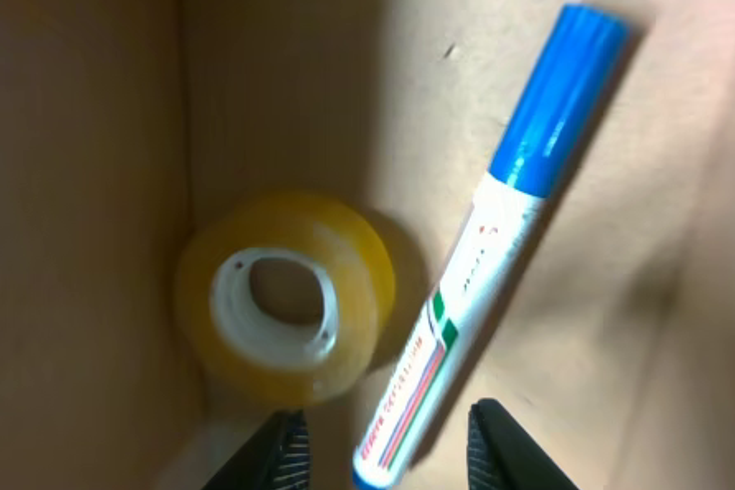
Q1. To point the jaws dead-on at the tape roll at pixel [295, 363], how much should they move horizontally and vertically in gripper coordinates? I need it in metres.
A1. Left 0.026 m and down 0.021 m

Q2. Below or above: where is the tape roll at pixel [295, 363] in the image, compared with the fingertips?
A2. Above

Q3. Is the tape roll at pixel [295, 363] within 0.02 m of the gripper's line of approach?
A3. No

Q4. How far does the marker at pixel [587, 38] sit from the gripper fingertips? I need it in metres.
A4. 0.089 m

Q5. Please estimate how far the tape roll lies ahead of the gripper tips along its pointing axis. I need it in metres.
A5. 0.053 m

